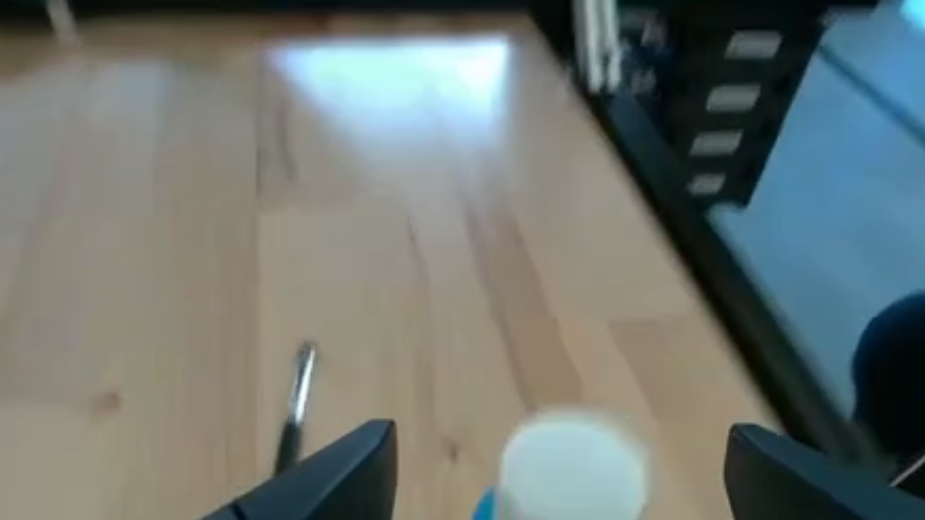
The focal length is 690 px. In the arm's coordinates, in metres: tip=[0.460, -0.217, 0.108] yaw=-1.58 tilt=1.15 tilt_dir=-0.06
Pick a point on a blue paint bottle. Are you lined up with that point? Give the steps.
Blue paint bottle: pixel (558, 514)
Going straight down, the gripper lands at: (547, 491)
Gap right in the image: about 0.002 m
Gap up in the image: about -0.004 m
Image right, in the arm's axes = (cos(yaw), sin(yaw)) = (cos(-1.58), sin(-1.58)) = (-0.009, -1.000)
Image up, in the arm's axes = (-sin(yaw), cos(yaw)) = (1.000, -0.009)
Move = gap right * image right + gap up * image up = 0.002 * (-0.009, -1.000) + (-0.004) * (1.000, -0.009) = (-0.004, -0.002) m
Target = tip + move = (0.460, -0.217) + (-0.004, -0.002) = (0.456, -0.219) m
Distance to move = sqrt((-0.004)^2 + (-0.002)^2) = 0.004 m
Lined up (within 0.02 m)? 0.004 < 0.02, so yes
